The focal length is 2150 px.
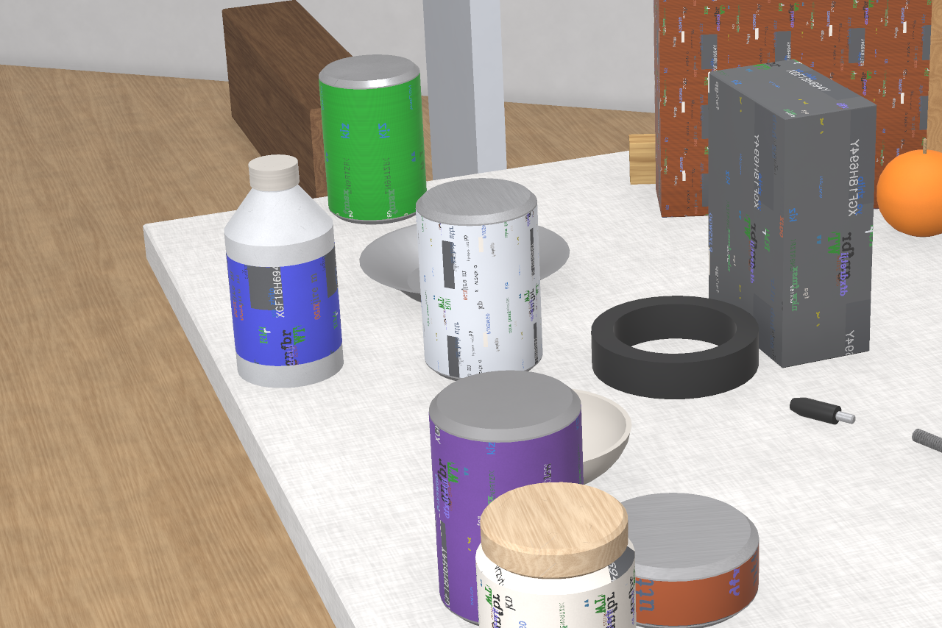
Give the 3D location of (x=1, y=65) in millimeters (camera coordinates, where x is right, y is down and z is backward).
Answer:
(-1172, -622, -5364)

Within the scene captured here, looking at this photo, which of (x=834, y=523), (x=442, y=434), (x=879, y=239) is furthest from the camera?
(x=879, y=239)

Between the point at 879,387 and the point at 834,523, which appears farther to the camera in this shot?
the point at 879,387

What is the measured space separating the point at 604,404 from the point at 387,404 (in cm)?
14.9

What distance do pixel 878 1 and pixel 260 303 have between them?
50.3 centimetres

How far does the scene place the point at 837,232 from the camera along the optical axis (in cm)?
129.4

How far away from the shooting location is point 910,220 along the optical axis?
4.859 feet

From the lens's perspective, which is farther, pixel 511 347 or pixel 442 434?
pixel 511 347

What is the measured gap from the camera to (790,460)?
47.42 inches

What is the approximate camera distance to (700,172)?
155.0cm

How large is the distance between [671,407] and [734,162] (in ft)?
0.543

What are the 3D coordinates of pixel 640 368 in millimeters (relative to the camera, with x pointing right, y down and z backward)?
(101, 32, -1282)

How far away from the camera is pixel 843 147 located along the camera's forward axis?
4.178 ft

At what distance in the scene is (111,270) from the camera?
13.275 feet

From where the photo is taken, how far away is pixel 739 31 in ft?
4.948

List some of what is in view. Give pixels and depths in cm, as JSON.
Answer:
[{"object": "can", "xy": [372, 138], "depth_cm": 154.8}, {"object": "plug", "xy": [820, 411], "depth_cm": 124.2}]

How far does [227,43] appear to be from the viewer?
15.664 feet

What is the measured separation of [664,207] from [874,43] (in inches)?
7.42
